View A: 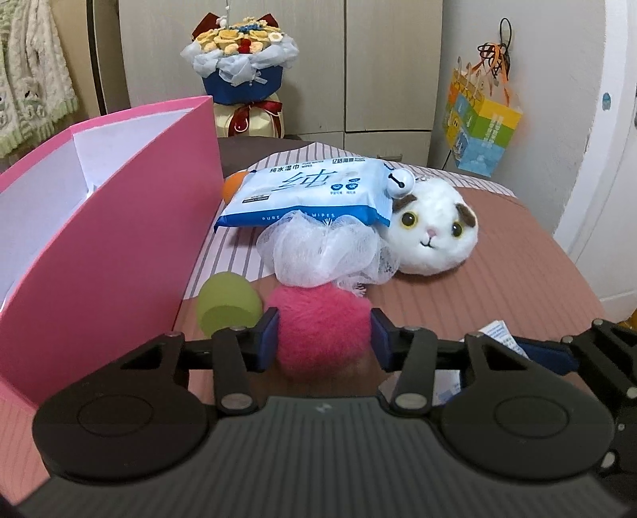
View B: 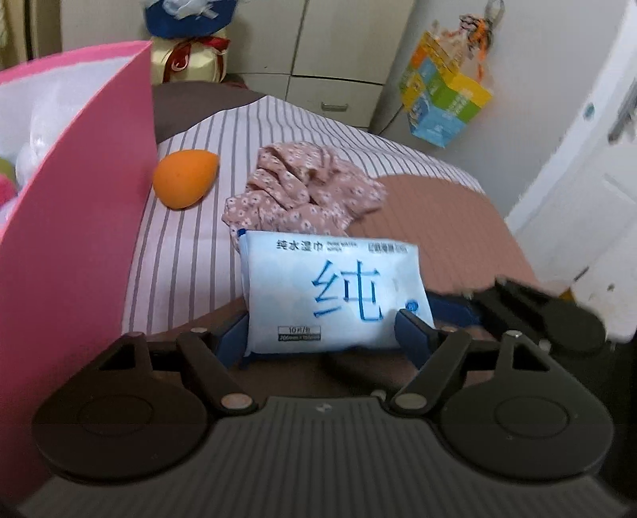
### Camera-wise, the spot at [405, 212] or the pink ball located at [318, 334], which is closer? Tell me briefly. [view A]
The pink ball located at [318, 334] sits closer.

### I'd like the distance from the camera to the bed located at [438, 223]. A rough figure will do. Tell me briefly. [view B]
About 26 centimeters from the camera.

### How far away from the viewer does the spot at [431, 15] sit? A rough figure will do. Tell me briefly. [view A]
Looks like 72 centimeters.

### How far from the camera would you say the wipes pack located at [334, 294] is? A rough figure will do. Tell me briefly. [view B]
Maybe 16 centimeters.

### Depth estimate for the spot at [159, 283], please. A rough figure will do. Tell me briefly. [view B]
Approximately 16 centimeters.

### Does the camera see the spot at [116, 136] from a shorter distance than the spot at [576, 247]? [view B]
Yep.

